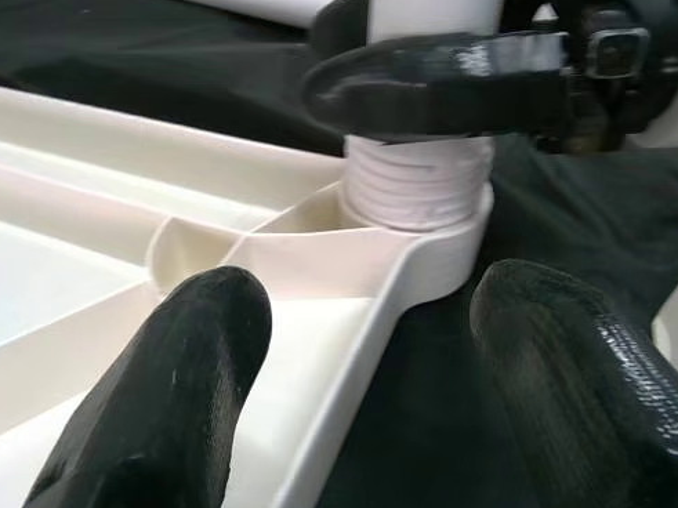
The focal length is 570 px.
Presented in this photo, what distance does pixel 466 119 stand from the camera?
14.8 centimetres

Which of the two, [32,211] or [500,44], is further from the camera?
[32,211]

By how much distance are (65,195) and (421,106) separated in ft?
0.501

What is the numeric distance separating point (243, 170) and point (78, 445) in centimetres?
19.1

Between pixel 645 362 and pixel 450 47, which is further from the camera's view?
pixel 450 47

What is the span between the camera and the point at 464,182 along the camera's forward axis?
0.188 metres

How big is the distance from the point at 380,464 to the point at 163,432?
0.130 meters

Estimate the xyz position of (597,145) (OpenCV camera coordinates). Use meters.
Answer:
(0.073, -0.031, 0.161)

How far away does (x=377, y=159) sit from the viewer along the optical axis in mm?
183

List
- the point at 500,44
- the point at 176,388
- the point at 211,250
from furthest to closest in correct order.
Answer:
the point at 211,250 > the point at 500,44 > the point at 176,388

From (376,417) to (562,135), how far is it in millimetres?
105

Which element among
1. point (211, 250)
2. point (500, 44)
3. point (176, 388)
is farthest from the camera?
point (211, 250)

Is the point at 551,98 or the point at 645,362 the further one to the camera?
the point at 551,98

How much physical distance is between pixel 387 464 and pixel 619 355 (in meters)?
0.121

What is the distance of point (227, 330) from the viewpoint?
0.258ft

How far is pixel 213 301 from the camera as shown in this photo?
0.084 metres

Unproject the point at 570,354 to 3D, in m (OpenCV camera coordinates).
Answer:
(0.029, 0.012, 0.070)

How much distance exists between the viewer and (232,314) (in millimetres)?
84

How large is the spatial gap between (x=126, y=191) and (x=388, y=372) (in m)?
0.148

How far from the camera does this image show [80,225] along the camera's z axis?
0.225m

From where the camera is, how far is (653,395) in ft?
0.204

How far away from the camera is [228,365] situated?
77 millimetres

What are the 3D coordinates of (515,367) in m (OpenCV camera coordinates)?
(0.026, 0.017, 0.084)
